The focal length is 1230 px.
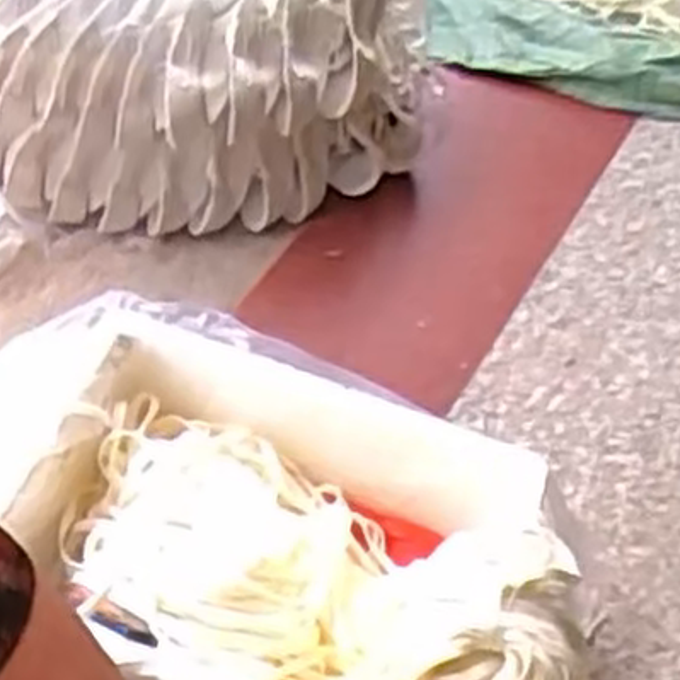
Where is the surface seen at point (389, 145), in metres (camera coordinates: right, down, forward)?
(0.049, -0.197, 1.274)

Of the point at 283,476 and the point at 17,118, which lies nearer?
the point at 283,476

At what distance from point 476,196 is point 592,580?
1.504 feet

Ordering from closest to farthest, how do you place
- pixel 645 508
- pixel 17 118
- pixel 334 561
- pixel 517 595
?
1. pixel 517 595
2. pixel 334 561
3. pixel 645 508
4. pixel 17 118

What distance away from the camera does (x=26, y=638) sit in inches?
13.24

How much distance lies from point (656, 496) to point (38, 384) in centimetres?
51.5

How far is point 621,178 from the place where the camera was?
50.32 inches

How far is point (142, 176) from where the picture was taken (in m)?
1.188

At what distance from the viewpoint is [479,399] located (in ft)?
3.565

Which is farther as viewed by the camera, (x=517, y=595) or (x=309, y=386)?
(x=309, y=386)

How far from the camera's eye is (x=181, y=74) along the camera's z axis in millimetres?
1110

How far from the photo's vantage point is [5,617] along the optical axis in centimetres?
33.6

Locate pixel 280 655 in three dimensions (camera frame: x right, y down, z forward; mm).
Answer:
(-39, 204, 783)

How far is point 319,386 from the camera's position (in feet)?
2.906

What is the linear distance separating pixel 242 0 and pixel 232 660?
59.1cm

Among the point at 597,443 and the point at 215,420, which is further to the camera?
the point at 597,443

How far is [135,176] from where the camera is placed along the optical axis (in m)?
1.186

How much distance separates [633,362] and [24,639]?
866 mm

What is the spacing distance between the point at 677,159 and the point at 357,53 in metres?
0.393

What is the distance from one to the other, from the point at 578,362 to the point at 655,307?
0.340 feet

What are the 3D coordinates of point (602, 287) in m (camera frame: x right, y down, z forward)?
(0.247, -0.049, 1.180)

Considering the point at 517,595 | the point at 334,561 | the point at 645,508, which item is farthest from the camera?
the point at 645,508

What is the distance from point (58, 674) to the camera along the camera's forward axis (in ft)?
1.099
